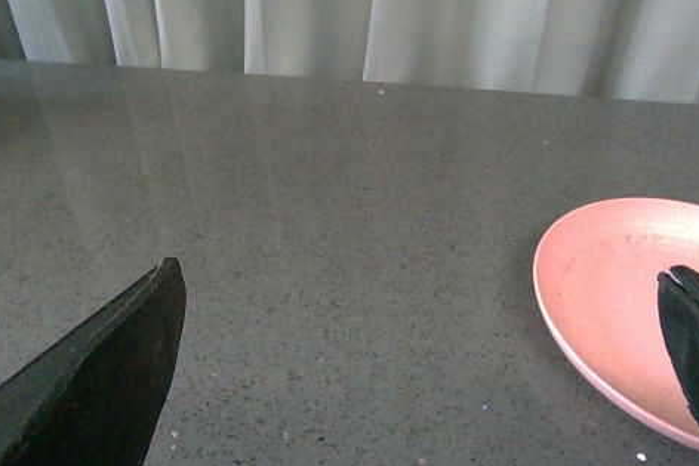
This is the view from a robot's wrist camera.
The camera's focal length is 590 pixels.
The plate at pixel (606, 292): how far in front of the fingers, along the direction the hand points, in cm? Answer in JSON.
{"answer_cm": 24.4}

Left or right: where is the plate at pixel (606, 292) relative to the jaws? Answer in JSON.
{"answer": "right"}

